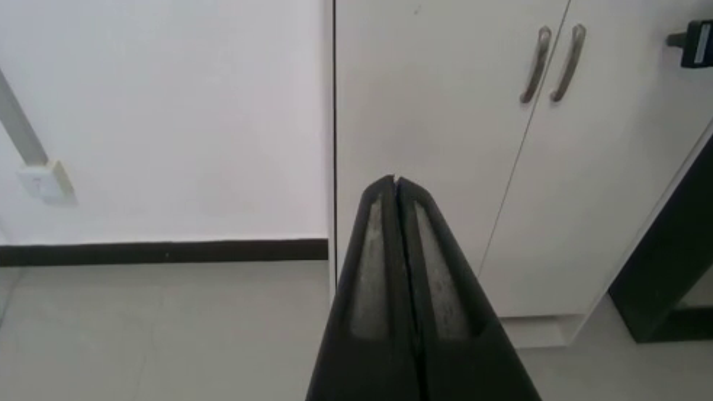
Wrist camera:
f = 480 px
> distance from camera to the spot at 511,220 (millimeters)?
753
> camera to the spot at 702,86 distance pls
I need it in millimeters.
608
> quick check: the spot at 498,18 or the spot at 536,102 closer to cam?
spot at 498,18
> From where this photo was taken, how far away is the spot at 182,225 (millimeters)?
1121
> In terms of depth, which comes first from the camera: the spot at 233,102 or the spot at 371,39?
spot at 371,39
